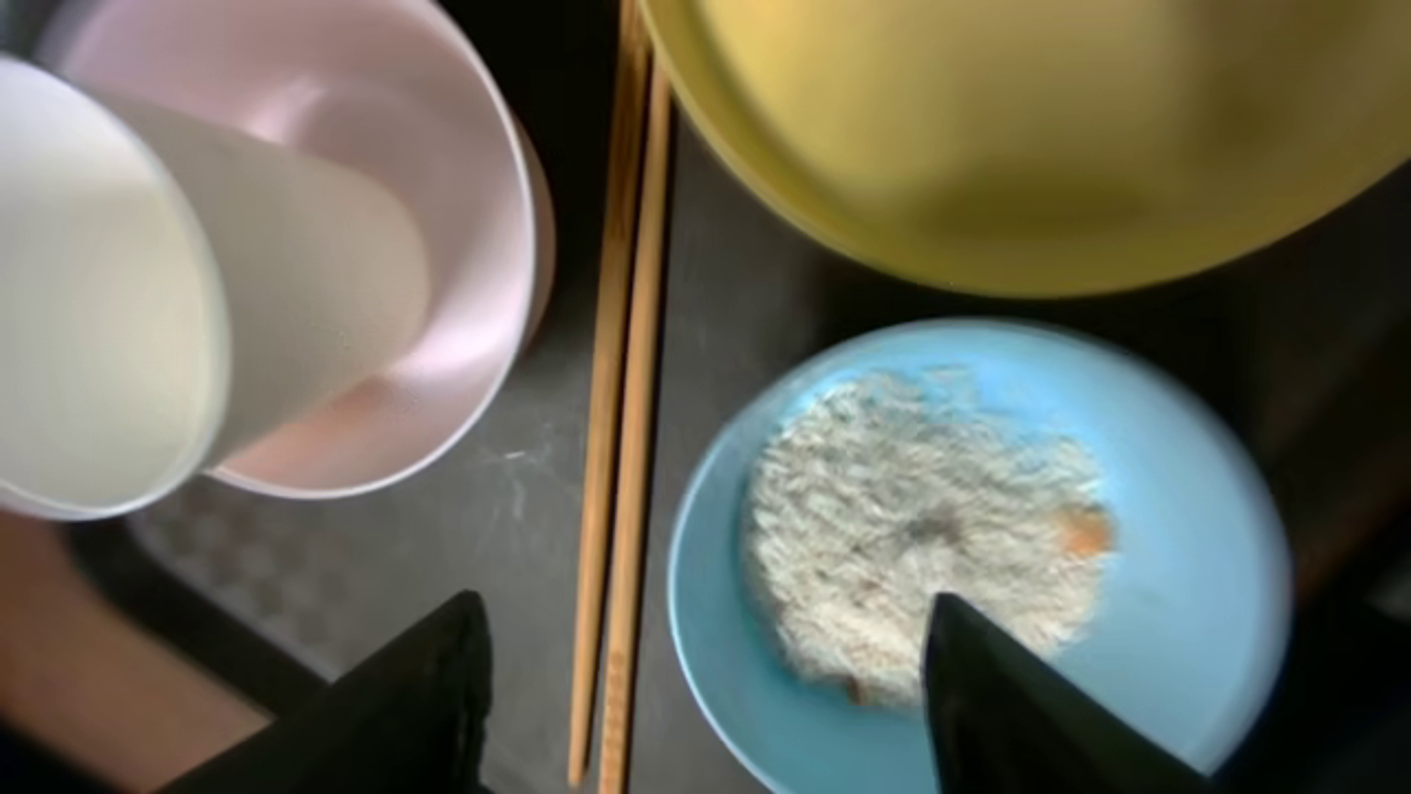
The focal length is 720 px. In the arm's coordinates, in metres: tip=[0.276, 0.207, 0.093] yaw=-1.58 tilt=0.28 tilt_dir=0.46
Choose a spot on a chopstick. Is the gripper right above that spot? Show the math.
Chopstick: pixel (640, 406)
Going straight down, the gripper lands at: (742, 483)
Offset right in the picture ≈ -0.030 m
Offset up in the picture ≈ 0.013 m
Picture right, in the arm's axes = (cos(yaw), sin(yaw)) = (cos(-1.58), sin(-1.58)) = (-0.009, -1.000)
Picture up, in the arm's axes = (-sin(yaw), cos(yaw)) = (1.000, -0.009)
Move = offset right × picture right + offset up × picture up = -0.030 × (-0.009, -1.000) + 0.013 × (1.000, -0.009) = (0.013, 0.030) m
Goal = tip + move = (0.276, 0.207) + (0.013, 0.030) = (0.289, 0.237) m
Length of the move = √(0.013² + 0.030²) = 0.033 m
Lined up (within 0.02 m)? 0.033 ≥ 0.02, so no
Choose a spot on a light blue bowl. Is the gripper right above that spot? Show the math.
Light blue bowl: pixel (1173, 660)
Going straight down, the gripper lands at: (742, 483)
Offset right in the picture ≈ 0.097 m
Offset up in the picture ≈ -0.034 m
Picture right, in the arm's axes = (cos(yaw), sin(yaw)) = (cos(-1.58), sin(-1.58)) = (-0.009, -1.000)
Picture up, in the arm's axes = (-sin(yaw), cos(yaw)) = (1.000, -0.009)
Move = offset right × picture right + offset up × picture up = 0.097 × (-0.009, -1.000) + (-0.034) × (1.000, -0.009) = (-0.035, -0.097) m
Goal = tip + move = (0.276, 0.207) + (-0.035, -0.097) = (0.241, 0.110) m
Length of the move = √((-0.035)² + (-0.097)²) = 0.103 m
Lined up (within 0.02 m)? 0.103 ≥ 0.02, so no
